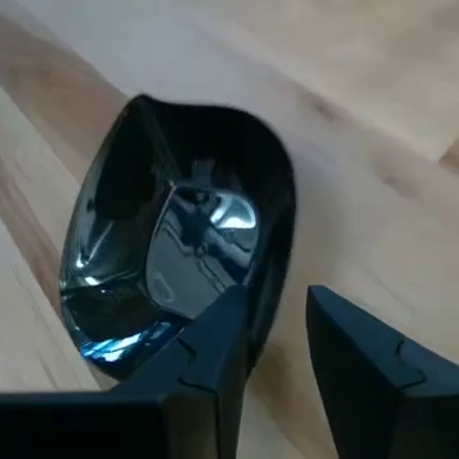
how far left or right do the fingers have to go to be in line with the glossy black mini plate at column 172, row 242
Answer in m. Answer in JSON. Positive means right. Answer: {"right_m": -0.034}
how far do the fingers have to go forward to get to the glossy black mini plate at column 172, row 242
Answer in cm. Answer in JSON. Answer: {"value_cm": 3.3}
